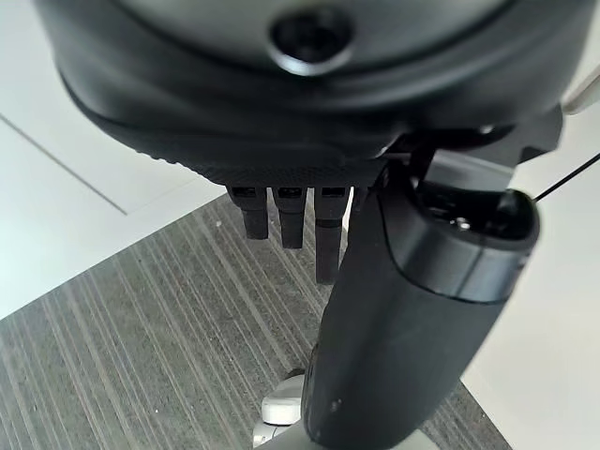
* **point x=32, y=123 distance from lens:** 35.3 cm
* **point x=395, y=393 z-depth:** 6.9 cm
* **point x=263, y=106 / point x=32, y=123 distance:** 47.4 cm
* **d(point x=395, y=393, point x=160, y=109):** 8.0 cm
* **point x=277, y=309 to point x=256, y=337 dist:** 6.6 cm
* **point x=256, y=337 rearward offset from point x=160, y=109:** 51.4 cm
